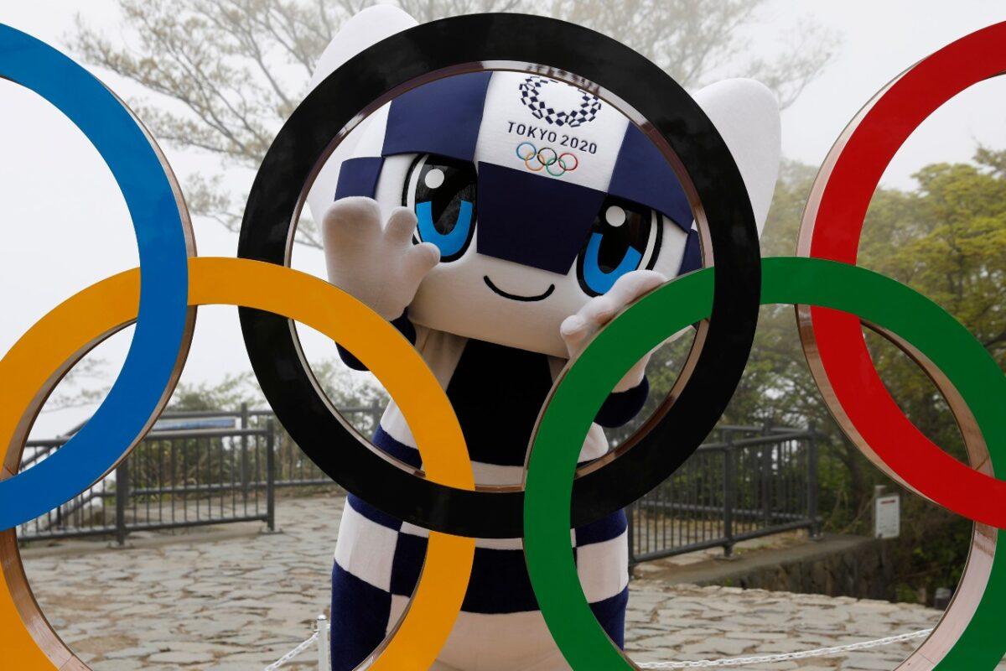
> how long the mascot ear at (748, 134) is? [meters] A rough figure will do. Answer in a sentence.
The overall length of the mascot ear at (748, 134) works out to 0.5 m.
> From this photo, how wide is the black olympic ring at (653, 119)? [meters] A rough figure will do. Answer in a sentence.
Edge to edge, the black olympic ring at (653, 119) spans 1.2 m.
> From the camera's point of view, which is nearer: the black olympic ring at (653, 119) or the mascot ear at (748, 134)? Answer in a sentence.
The nearer to the camera, of the black olympic ring at (653, 119) and the mascot ear at (748, 134), is the black olympic ring.
